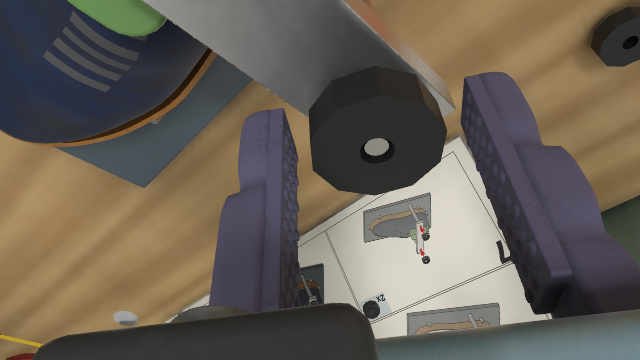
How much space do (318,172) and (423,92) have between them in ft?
0.106

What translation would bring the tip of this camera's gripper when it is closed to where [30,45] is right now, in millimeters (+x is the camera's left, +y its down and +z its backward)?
(108, -40, -58)

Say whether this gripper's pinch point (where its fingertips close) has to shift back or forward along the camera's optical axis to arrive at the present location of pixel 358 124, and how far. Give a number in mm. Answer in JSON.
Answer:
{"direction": "back", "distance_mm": 17}

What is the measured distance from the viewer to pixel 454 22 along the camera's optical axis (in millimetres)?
260

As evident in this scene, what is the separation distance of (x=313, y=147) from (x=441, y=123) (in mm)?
30

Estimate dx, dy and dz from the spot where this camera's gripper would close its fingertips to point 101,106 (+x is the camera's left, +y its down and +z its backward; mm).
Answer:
(95, -21, -88)

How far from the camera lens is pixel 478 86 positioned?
104 millimetres

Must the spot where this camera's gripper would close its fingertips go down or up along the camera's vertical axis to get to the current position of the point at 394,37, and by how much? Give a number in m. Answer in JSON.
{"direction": "up", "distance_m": 0.023}

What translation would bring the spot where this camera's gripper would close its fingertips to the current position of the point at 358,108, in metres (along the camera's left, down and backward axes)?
(-0.016, -0.002, 0.021)

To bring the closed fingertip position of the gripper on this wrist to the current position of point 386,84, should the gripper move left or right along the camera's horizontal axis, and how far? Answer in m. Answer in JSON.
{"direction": "right", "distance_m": 0.022}

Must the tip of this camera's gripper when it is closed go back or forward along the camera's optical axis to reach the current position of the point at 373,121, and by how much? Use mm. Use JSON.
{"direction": "back", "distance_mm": 18}

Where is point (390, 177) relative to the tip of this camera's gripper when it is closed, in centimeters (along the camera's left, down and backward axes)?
(-2.6, 1.3, 0.3)

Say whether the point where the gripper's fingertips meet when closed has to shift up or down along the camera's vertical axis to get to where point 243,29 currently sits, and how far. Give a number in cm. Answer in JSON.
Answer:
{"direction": "up", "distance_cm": 2.1}

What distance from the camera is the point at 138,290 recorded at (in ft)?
1.590

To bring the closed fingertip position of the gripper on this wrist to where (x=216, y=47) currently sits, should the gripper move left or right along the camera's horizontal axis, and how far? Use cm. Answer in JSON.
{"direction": "left", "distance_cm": 1.7}

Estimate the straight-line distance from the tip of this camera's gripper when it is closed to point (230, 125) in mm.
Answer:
204

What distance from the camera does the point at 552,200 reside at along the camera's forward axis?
79 mm

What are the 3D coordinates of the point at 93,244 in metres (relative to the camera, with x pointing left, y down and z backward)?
(0.213, 0.061, -0.415)

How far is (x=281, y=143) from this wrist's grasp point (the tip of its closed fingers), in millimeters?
16

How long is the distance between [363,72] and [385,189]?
0.108 feet
